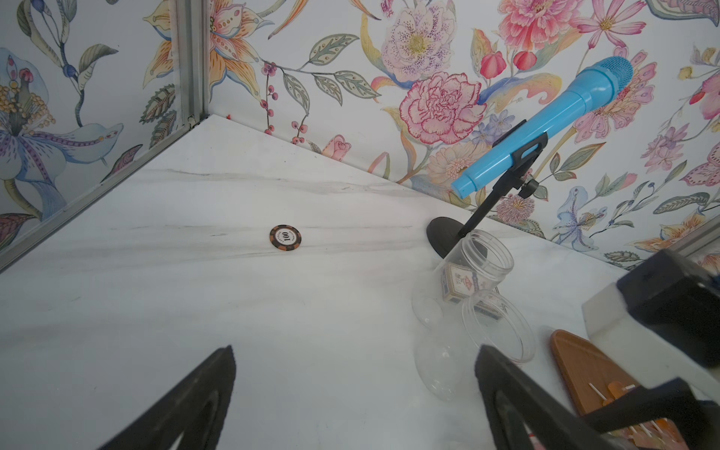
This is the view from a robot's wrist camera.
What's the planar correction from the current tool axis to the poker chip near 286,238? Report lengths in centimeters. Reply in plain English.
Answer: The sideways and vertical offset from the gripper's axis to the poker chip near 286,238 is 9.1 centimeters to the left and 7.9 centimeters down.
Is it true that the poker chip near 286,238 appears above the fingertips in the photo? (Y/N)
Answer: Y.
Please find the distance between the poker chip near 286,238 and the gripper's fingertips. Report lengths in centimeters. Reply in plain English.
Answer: The separation between the fingertips and the poker chip near 286,238 measures 24.9 centimeters.
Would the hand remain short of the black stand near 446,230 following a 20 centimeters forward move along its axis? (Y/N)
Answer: Y
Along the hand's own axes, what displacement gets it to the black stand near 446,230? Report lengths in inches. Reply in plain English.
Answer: Measured from the fingertips in gripper coordinates, the black stand near 446,230 lies 6.3 inches to the right, 5.1 inches down and 13.0 inches forward.
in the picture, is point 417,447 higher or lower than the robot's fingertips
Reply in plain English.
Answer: In the picture, point 417,447 appears lower than the robot's fingertips.
